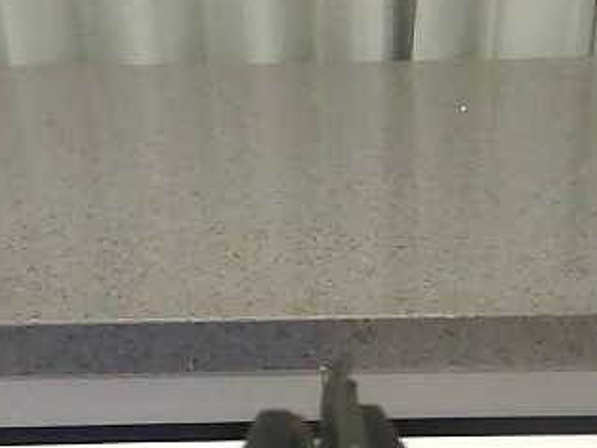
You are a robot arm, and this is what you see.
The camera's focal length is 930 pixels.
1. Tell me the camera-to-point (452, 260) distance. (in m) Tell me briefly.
0.664m, roughly.
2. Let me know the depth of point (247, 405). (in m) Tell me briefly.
Roughly 0.626m.
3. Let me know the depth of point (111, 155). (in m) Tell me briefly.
The depth is 0.885m.
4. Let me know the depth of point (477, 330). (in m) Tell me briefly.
Depth: 0.592m.
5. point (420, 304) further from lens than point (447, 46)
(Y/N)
N
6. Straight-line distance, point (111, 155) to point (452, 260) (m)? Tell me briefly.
My estimate is 0.372m.
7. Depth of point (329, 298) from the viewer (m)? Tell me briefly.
0.616m from the camera.
